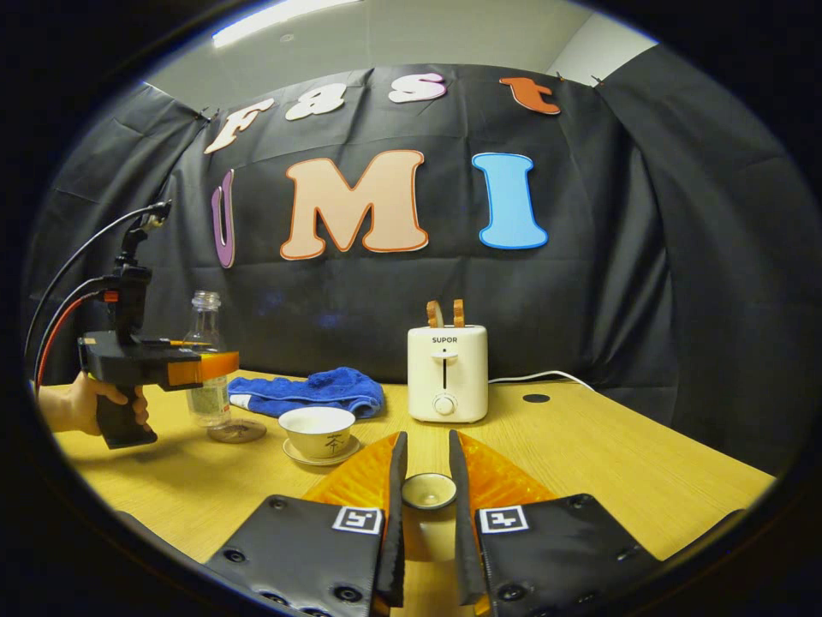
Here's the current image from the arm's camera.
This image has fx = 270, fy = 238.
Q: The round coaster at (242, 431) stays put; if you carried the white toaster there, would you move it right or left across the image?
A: left
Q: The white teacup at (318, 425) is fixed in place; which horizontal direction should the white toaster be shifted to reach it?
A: left
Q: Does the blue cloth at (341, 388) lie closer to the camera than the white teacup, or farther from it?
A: farther
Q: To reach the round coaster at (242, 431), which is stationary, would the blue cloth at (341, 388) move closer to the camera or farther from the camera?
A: closer
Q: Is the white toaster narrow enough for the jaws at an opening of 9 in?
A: yes
